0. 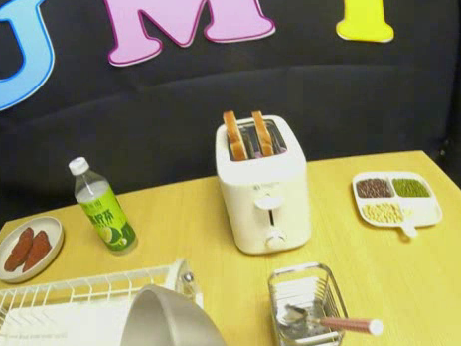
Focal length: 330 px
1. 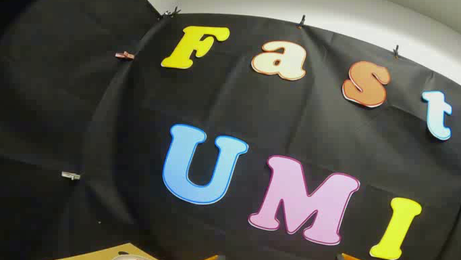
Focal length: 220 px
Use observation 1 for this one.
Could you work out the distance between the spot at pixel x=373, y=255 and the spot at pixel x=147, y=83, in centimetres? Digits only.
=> 135.8
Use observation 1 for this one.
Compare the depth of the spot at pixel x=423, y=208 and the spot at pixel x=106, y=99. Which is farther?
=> spot at pixel x=106, y=99
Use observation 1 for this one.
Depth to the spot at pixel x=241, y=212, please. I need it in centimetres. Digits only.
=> 75.0
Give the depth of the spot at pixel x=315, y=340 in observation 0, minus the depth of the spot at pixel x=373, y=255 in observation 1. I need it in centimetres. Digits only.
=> -28.8
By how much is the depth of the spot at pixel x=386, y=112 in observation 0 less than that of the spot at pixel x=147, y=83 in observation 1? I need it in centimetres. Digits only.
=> 24.6
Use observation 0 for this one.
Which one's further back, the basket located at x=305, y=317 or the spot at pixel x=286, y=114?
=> spot at pixel x=286, y=114
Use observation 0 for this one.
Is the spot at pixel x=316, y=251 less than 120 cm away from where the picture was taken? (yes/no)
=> yes
